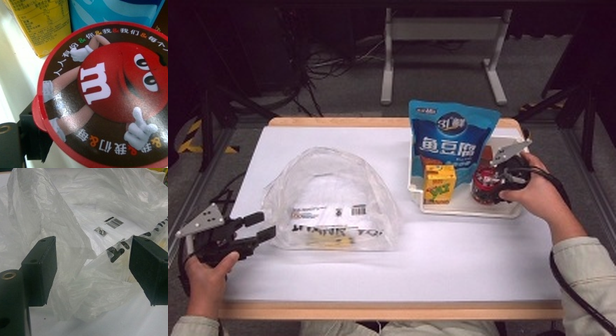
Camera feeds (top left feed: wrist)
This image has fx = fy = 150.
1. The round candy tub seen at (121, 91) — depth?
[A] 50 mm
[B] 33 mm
[A] 50 mm
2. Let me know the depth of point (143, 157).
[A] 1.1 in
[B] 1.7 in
[B] 1.7 in
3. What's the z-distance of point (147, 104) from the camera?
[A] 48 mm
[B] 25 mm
[A] 48 mm
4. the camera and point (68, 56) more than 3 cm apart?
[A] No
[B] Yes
[B] Yes
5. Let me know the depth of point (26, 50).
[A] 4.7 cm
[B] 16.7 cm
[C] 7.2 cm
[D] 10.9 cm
[B] 16.7 cm
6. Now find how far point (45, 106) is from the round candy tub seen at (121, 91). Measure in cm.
2.6 cm
